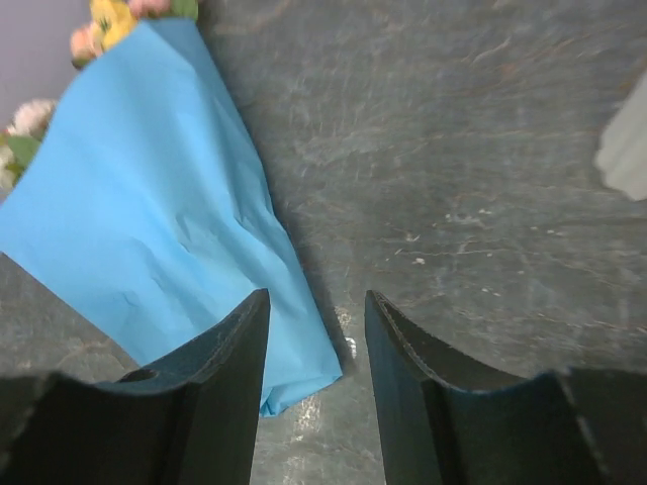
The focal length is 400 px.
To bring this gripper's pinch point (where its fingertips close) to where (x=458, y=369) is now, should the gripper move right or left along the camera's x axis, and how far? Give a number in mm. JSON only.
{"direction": "right", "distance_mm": 28}

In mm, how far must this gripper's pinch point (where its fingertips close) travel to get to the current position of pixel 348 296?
254

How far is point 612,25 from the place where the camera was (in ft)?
1.22

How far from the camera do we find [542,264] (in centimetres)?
34.7

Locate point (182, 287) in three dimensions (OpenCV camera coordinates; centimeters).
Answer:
(-12.6, 4.0, 35.7)

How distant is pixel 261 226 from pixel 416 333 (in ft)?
0.98

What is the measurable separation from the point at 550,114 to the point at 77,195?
459 millimetres

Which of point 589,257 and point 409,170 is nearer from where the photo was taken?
point 589,257

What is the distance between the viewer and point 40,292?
0.55 metres

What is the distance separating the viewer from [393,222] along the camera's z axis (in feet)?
1.31

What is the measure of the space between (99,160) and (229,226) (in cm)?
14.4

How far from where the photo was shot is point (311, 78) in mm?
474

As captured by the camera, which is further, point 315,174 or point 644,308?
point 315,174

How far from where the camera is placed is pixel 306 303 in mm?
371

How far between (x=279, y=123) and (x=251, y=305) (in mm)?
386

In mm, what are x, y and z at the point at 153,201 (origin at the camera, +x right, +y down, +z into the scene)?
(-155, -39, 361)

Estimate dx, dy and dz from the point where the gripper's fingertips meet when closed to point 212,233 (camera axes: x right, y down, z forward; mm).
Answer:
(-97, -29, 210)

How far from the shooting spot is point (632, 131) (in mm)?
281

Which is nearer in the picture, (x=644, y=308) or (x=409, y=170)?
(x=644, y=308)

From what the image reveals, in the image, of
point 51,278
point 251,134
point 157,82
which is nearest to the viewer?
point 51,278

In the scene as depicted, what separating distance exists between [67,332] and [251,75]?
0.41 m

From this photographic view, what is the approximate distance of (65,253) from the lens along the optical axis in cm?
37.2

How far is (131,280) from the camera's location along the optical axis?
14.31 inches

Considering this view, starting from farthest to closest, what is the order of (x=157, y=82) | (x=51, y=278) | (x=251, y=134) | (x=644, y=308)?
(x=251, y=134) > (x=157, y=82) > (x=51, y=278) > (x=644, y=308)

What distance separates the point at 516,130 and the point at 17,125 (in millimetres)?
594

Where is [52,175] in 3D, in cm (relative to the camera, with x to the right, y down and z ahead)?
(-26.0, -6.6, 37.8)

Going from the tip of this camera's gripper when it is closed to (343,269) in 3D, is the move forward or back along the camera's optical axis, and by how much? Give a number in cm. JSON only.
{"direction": "forward", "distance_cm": 25.9}
